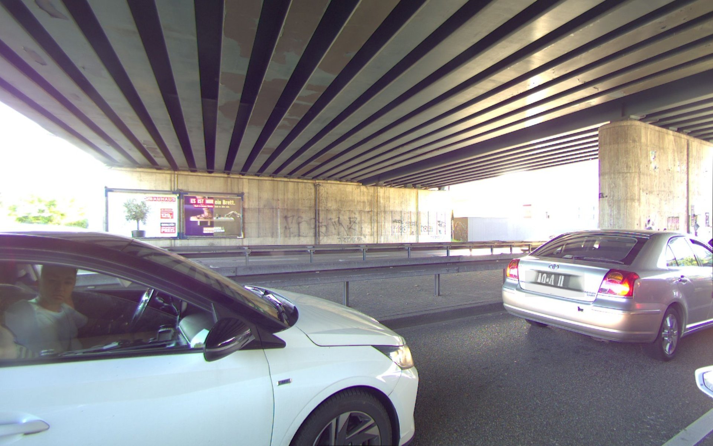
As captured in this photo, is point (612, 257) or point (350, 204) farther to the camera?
point (350, 204)

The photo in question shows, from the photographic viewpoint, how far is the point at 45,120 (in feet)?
44.0

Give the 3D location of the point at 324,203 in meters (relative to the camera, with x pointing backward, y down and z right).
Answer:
(-27.95, -1.61, -2.69)

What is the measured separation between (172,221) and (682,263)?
2391 cm

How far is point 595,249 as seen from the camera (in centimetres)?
443

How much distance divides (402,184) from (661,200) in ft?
66.6

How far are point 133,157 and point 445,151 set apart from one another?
18.0 meters

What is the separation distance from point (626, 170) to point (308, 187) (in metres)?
19.8

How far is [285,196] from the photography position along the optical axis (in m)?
26.4

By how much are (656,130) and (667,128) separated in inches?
64.6

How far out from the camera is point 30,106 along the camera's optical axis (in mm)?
11833

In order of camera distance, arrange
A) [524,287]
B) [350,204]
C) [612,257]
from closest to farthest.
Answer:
1. [612,257]
2. [524,287]
3. [350,204]

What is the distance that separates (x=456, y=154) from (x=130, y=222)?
1949 cm

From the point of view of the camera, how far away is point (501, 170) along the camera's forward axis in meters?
26.2

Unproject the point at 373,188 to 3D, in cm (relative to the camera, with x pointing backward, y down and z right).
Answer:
(-3029, -296, 121)

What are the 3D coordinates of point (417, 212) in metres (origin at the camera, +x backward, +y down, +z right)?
(-32.60, -1.16, 5.23)

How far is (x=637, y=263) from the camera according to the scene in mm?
4136

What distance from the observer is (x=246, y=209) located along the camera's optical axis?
2504 centimetres

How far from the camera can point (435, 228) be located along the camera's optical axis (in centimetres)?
3375

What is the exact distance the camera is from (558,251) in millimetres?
4590

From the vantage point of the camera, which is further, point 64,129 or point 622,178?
point 64,129

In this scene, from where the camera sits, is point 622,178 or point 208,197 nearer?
point 622,178

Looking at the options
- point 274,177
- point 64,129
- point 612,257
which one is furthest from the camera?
point 274,177
